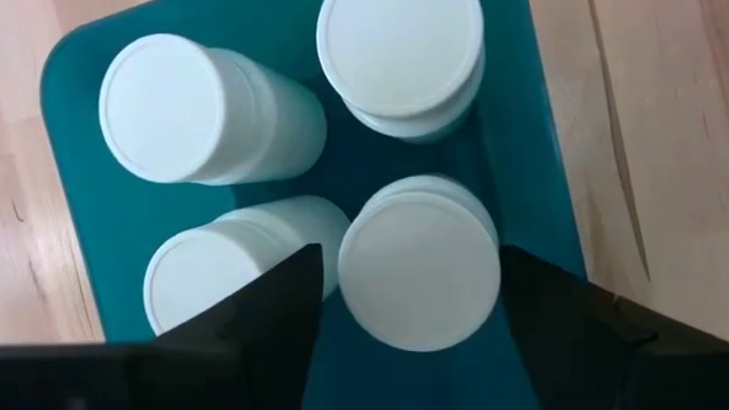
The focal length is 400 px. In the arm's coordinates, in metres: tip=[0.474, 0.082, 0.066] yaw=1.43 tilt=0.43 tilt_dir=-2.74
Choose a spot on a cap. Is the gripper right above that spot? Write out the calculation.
Cap: at (417, 262)
Going straight down, the gripper lands at: (412, 262)
Offset right in the image ≈ 0.004 m
Offset up in the image ≈ 0.005 m
Image right, in the arm's axes = (cos(yaw), sin(yaw)) = (cos(1.43), sin(1.43)) = (0.140, 0.990)
Image up, in the arm's axes = (-sin(yaw), cos(yaw)) = (-0.990, 0.140)
Move = offset right × image right + offset up × image up = 0.004 × (0.140, 0.990) + 0.005 × (-0.990, 0.140) = (-0.004, 0.005) m
Target = tip + move = (0.474, 0.082) + (-0.004, 0.005) = (0.470, 0.087) m
Distance to move = √((-0.004)² + 0.005²) = 0.006 m
Lined up (within 0.02 m)? 0.006 < 0.02, so yes
